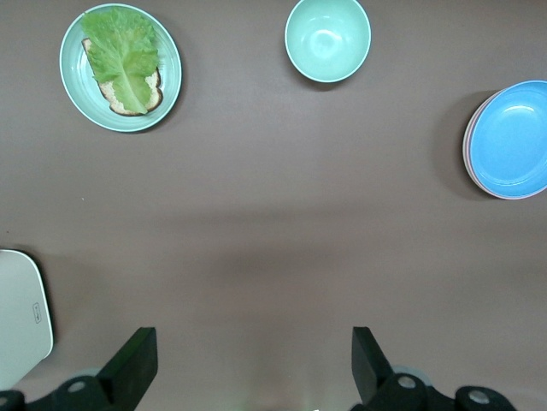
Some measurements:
1. Let me check the distance from the pink plate located at (467, 147) to the spot at pixel (308, 345). Write numbers in words.
Forty-eight centimetres.
2. Tell me the distance between the spot at pixel (344, 386) and the spot at pixel (391, 307). Write numbers in words.
Twenty centimetres.
3. Pick the nearer of the spot at pixel (344, 386) and the pink plate located at (467, 147).
The pink plate located at (467, 147).
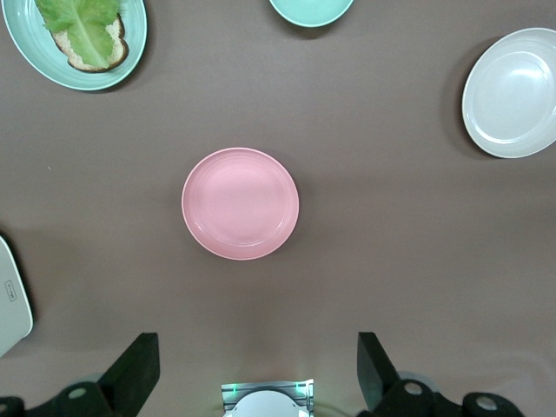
4. Let me check the distance from the beige plate located at (513, 91) to the pink plate located at (240, 203). Write numbers in words.
Forty-nine centimetres.
5. Tell me the distance between the spot at pixel (393, 137) and the spot at pixel (232, 243). Write numbers in words.
Thirty-three centimetres.
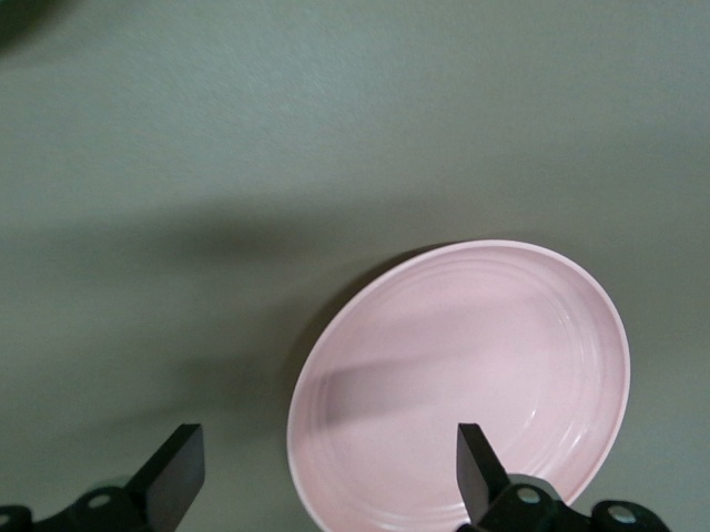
6. Let me check the distance from the pink plate located at (466, 378) to the spot at pixel (462, 477). Write numbers in words.
Eleven centimetres.
7. Tell me the distance between the spot at pixel (282, 79) and the spot at pixel (651, 163). Write numbers in words.
Twenty-one centimetres.
